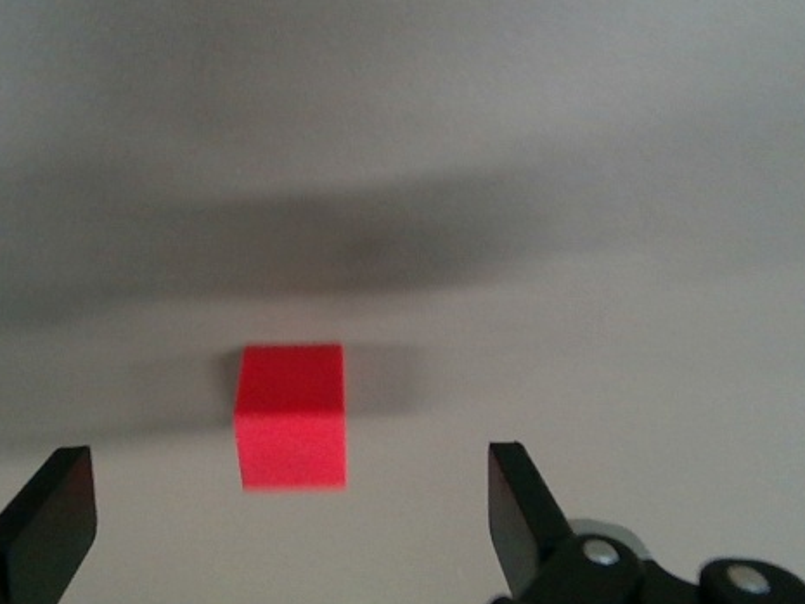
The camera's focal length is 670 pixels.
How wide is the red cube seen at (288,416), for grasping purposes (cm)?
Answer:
It measures about 3.5 centimeters.
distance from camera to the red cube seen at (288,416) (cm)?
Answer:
Its depth is about 21.2 centimeters.
